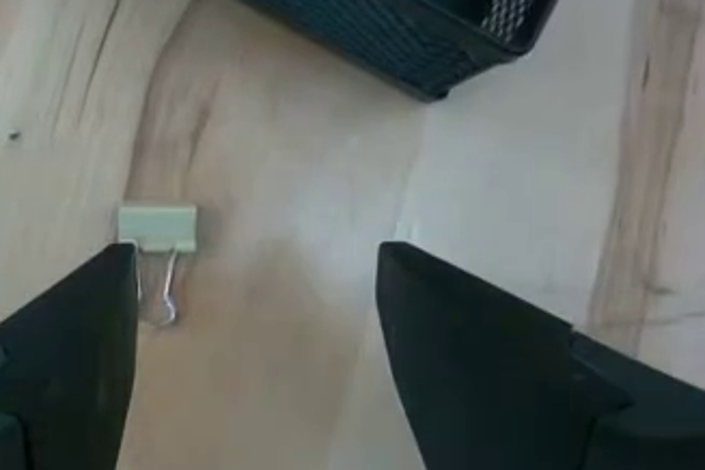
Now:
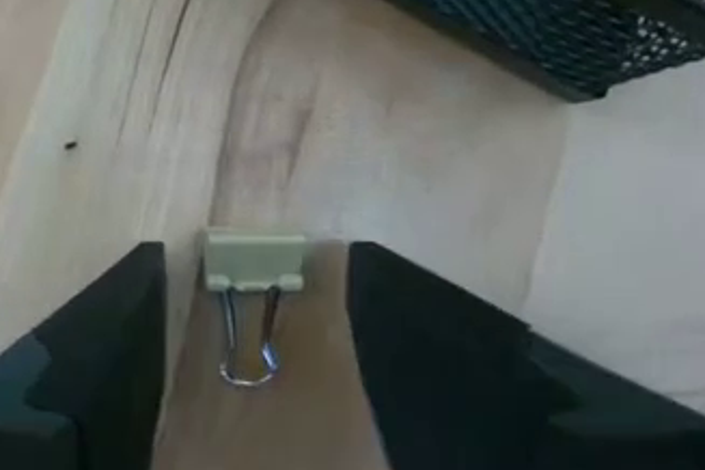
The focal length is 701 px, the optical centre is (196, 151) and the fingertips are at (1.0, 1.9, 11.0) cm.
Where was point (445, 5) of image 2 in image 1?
[316, 25]
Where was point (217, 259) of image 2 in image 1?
[127, 227]
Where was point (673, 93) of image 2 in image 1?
[512, 92]
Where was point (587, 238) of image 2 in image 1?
[438, 214]
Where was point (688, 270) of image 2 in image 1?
[523, 241]
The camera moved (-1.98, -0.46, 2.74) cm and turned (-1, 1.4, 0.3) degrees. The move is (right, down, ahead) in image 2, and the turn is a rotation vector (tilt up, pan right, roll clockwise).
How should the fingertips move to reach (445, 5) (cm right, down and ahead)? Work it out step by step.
Match in image 1: (316, 25)
Lens distortion: small
Corrected for the turn = (316, 25) rotated by (1, -1.4, -0.3) degrees = (298, 12)
Parallax in x = 298 - 445 = -147 px
Pixels from centre = 298 - 196 = 102 px
Depth = (focal length * move right - pixels from centre * move ahead) / parallax = (701 * (-1.98) - 102 * 2.74) / (-147) = (-1387.98 - 279.48) / (-147) = -1667.46 / (-147) = 11.3 cm
Right of the camera = (x - centre x) * depth / focal length = (445 - 196) * 11.3 / 701 = 4.0 cm
Down from the camera = (y - centre y) * depth / focal length = (5 - 151) * 11.3 / 701 = -2.4 cm
Offset = (right, down, depth) - fingertips = (4.0, -2.4, 11.3) - (1.0, 1.9, 11.0) = (3.0, -4.3, 0.3) cm
Between the fingers? no
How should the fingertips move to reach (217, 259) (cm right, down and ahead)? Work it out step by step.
Match in image 1: (127, 227)
Lens distortion: small
Corrected for the turn = (127, 227) rotated by (1, -1.4, -0.3) degrees = (110, 215)
Parallax in x = 110 - 217 = -107 px
Pixels from centre = 110 - 196 = -86 px
Depth = (focal length * move right - pixels from centre * move ahead) / parallax = (701 * (-1.98) - (-86) * 2.74) / (-107) = (-1387.98 - (-235.64)) / (-107) = -1152.34 / (-107) = 10.8 cm
Right of the camera = (x - centre x) * depth / focal length = (217 - 196) * 10.8 / 701 = 0.3 cm
Down from the camera = (y - centre y) * depth / focal length = (259 - 151) * 10.8 / 701 = 1.7 cm
Offset = (right, down, depth) - fingertips = (0.3, 1.7, 10.8) - (1.0, 1.9, 11.0) = (-0.7, -0.2, -0.2) cm
Between the fingers? yes
